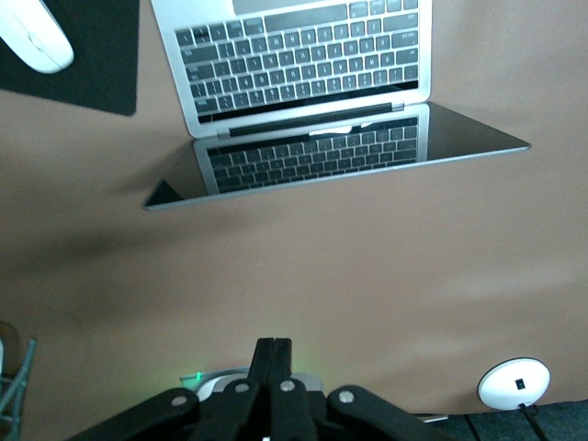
The laptop at (303, 83) has a depth from the camera of 42 centimetres.
The depth of the point at (84, 354) is 59 centimetres.
Measured in 3D, the distance from the point at (84, 354) to the point at (29, 237) is 22 centimetres.
The actual distance between the laptop at (303, 83) and the point at (120, 293) is close to 41 centimetres.
The depth of the point at (408, 192) is 51 centimetres.
distance from the point at (304, 333) to the point at (390, 360) is roughly 18 centimetres
Seen from the camera, the point at (390, 360) lies at a depth of 66 centimetres.
The point at (304, 333) sits 61 centimetres from the camera.
